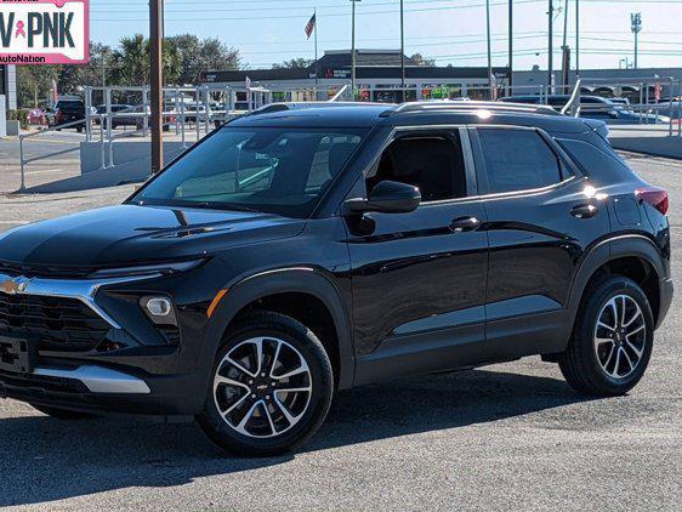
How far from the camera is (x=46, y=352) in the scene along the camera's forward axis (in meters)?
6.16

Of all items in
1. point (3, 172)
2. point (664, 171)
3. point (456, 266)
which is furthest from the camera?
point (3, 172)

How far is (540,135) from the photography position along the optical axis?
7.95 m

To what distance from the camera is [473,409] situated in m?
7.72

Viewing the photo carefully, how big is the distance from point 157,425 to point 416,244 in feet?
5.67

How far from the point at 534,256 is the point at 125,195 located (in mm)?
17123

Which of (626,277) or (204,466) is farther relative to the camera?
(626,277)

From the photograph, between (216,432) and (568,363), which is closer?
(216,432)

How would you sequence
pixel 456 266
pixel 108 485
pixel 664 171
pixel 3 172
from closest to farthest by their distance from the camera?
pixel 108 485 → pixel 456 266 → pixel 664 171 → pixel 3 172

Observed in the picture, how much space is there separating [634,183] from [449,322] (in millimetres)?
1900

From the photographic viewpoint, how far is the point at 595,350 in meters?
7.89

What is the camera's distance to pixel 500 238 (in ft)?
24.2

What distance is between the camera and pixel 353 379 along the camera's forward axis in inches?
268

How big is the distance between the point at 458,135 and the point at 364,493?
94.4 inches

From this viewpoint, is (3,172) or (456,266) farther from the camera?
(3,172)

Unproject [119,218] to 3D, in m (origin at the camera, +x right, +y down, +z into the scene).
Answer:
(-1.13, -0.19, 6.79)

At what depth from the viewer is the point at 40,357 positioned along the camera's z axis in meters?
6.18

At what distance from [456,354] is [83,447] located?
2.05 m

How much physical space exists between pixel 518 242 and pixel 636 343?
47.0 inches

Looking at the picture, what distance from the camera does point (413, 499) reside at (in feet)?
19.1

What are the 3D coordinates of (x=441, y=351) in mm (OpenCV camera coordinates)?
(537, 511, 7125)

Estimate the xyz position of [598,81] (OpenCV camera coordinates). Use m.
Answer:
(6.97, -4.71, 36.06)

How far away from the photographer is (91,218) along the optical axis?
681 cm
